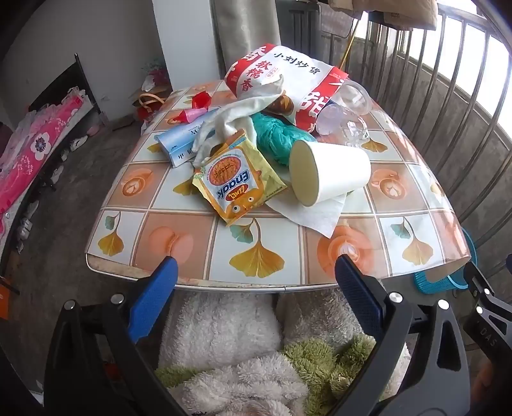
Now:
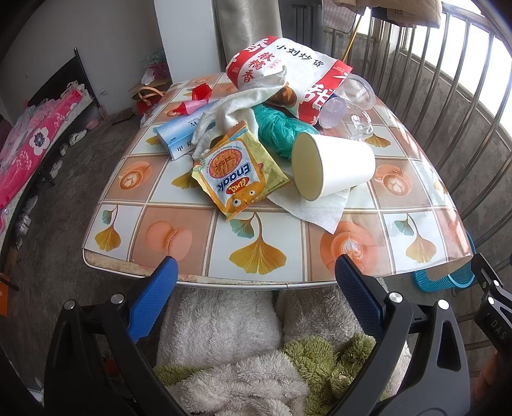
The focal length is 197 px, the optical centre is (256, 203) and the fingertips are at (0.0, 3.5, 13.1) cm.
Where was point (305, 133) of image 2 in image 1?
[302, 141]
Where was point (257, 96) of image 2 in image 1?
[255, 105]
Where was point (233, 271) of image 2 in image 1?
[233, 275]
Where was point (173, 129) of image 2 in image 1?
[174, 136]
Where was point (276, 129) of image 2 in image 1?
[274, 137]
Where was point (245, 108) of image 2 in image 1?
[244, 117]
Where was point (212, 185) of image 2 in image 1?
[212, 192]
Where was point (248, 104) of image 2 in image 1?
[246, 112]
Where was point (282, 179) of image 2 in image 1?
[280, 185]
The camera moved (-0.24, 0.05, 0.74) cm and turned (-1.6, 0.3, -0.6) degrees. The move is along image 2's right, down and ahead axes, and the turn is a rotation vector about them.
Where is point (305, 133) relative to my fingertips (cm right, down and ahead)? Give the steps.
In image 1: (302, 141)
Lens distortion: small
With the camera's turn undone = (302, 141) rotated by (1.6, -0.3, 0.6) degrees = (302, 135)
Disparity in x = 302 − 305 = -3 px, too small to triangulate
Depth by eye ≈ 18.7 cm
Right of the camera ≈ 5.0 cm
Down from the camera ≈ -7.1 cm
Offset = (right, down, depth) − fingertips = (5.0, -7.1, 18.7) − (0.0, 3.5, 13.1) = (5.0, -10.6, 5.6) cm
Between the fingers? no
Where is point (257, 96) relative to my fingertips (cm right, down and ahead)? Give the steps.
In image 1: (255, 105)
Lens distortion: too large to triangulate
Depth by eye ≈ 21.5 cm
Right of the camera ≈ 0.2 cm
Down from the camera ≈ -13.1 cm
Offset = (right, down, depth) − fingertips = (0.2, -13.1, 21.5) − (0.0, 3.5, 13.1) = (0.2, -16.6, 8.4) cm
Between the fingers? no
